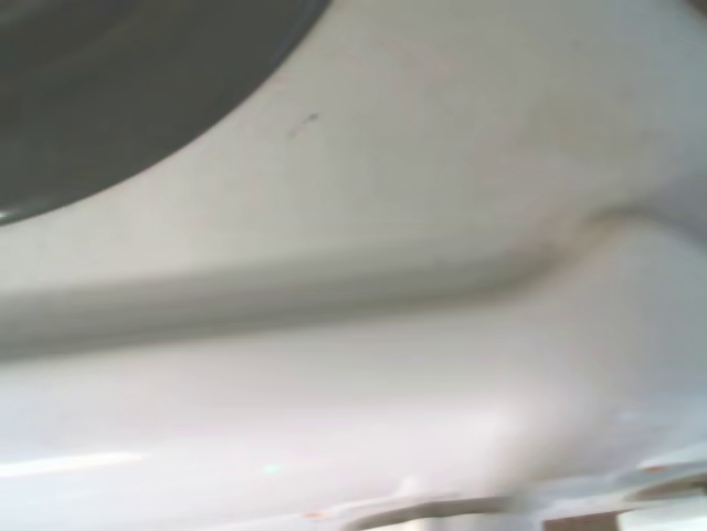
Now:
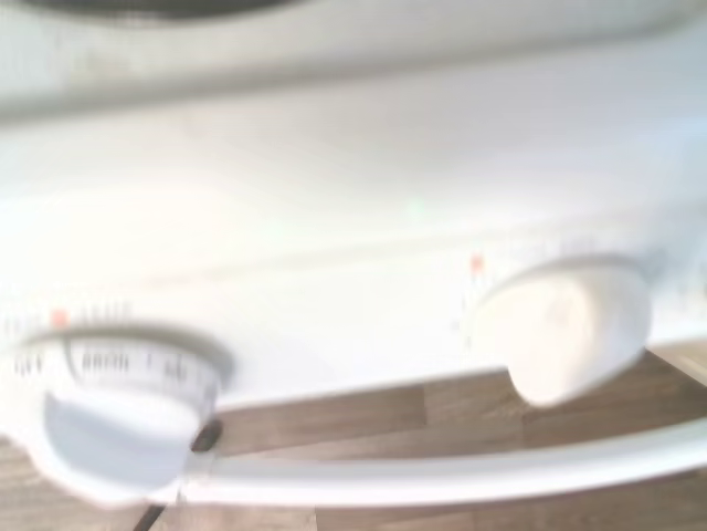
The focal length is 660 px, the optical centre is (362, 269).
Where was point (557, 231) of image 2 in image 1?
[398, 499]
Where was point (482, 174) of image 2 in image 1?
[271, 475]
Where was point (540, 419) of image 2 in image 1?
hidden
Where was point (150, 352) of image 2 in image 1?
out of view
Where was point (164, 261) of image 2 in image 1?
out of view
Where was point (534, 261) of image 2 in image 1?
[381, 511]
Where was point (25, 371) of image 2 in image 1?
out of view
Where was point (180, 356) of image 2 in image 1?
out of view
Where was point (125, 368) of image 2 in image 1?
out of view
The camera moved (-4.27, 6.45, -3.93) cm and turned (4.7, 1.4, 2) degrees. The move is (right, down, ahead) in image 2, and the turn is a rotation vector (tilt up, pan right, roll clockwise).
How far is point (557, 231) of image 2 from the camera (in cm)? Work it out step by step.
Same point in image 1: (398, 499)
Lens distortion: small
With the camera's turn undone = (398, 499) rotated by (-4.7, -1.4, -2) degrees = (392, 560)
Parallax in y = 560 − 231 = 329 px
Pixels from centre = 560 − 269 = 291 px
Depth = (focal length × move down − pixels from centre × move ahead) ÷ parallax = (660 × 6.45 − 291 × (-3.93)) ÷ 329 = (4257 − (-1143.63)) ÷ 329 = 5400.63 ÷ 329 = 16.4 cm
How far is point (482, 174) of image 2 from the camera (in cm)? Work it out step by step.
Same point in image 1: (271, 475)
Lens distortion: small
With the camera's turn undone = (271, 475) rotated by (-4.7, -1.4, -2) degrees = (260, 540)
Parallax in y = 540 − 174 = 366 px
Pixels from centre = 540 − 269 = 271 px
Depth = (focal length × move down − pixels from centre × move ahead) ÷ parallax = (660 × 6.45 − 271 × (-3.93)) ÷ 366 = (4257 − (-1065.03)) ÷ 366 = 5322.03 ÷ 366 = 14.5 cm
